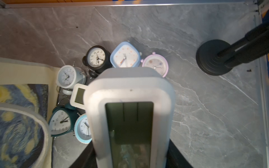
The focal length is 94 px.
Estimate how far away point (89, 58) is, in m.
0.331
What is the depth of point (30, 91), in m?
0.249
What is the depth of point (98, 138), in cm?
6.5
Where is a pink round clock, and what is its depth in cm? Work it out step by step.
Pixel: (155, 65)
Edges: (145, 58), (168, 69)
Span in pixels = sqrt((168 - 145)^2 + (69 - 58)^2) = 25 px
Actual span ≈ 8.0 cm
Depth = focal length * actual span / span in pixels = 94 * 8.0 / 25 = 30.1 cm
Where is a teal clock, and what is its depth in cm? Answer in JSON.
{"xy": [61, 121], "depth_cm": 30.1}
